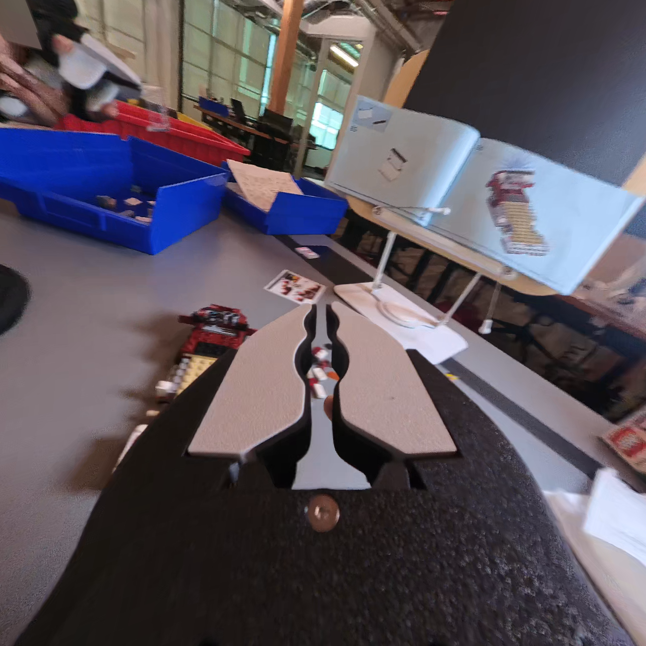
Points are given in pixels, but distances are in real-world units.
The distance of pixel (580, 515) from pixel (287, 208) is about 65.6 centimeters.
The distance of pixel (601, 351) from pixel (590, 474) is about 224.7 centimeters.
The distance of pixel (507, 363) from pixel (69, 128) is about 97.1 centimeters.
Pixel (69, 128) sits 55.2 centimeters from the camera.
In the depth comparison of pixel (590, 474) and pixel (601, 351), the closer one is pixel (590, 474).
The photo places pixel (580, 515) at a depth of 24.2 centimeters.
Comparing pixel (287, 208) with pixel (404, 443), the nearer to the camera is pixel (404, 443).
